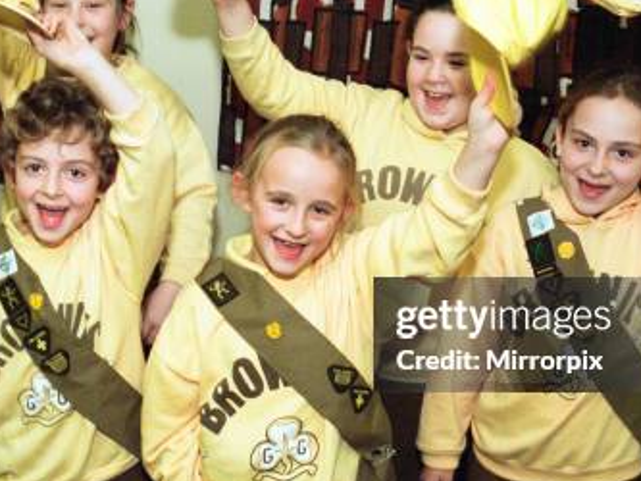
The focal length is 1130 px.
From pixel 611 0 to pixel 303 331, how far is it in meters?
0.73

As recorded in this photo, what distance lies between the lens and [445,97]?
6.82 feet

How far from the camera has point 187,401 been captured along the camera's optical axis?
1.75 metres

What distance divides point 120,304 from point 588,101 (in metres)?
0.85

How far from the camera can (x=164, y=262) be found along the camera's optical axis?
224cm

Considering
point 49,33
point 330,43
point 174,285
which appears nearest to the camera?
point 49,33

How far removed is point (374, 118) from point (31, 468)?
0.90 meters

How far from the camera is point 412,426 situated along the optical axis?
2.27 metres

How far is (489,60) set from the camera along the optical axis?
1.60 metres

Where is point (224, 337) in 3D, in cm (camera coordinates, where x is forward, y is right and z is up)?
(173, -15, -15)

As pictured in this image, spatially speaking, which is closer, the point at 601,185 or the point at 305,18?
the point at 601,185

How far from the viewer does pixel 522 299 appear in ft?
6.40

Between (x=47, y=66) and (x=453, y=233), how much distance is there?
0.93m

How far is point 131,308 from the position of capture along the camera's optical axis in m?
1.86

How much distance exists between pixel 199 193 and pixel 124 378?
476 mm

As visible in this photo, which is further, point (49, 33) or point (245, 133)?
point (245, 133)

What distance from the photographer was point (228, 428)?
5.70 feet

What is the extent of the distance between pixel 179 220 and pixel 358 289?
1.82 ft

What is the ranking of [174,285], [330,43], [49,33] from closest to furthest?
1. [49,33]
2. [174,285]
3. [330,43]

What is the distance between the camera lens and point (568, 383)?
1.94m

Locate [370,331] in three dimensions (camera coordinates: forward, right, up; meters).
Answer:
(1.79, 0.08, -0.14)

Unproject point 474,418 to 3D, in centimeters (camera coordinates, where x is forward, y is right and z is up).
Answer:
(202, 27, -31)
